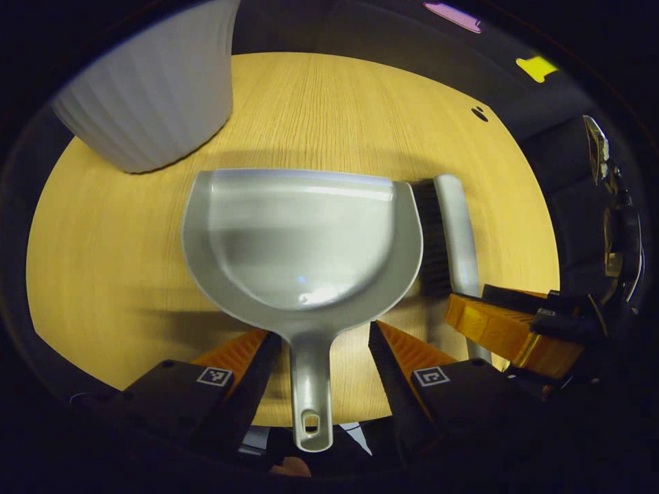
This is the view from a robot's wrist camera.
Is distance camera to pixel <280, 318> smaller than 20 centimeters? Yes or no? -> yes
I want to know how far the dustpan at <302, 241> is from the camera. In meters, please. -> Its depth is about 0.149 meters.
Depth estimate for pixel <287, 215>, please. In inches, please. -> 5.8 inches or so.
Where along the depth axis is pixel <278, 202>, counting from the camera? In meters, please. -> 0.146 meters or so.
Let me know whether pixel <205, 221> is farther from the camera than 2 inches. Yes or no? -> yes
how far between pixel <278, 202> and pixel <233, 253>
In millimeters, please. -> Looks like 51 millimeters.
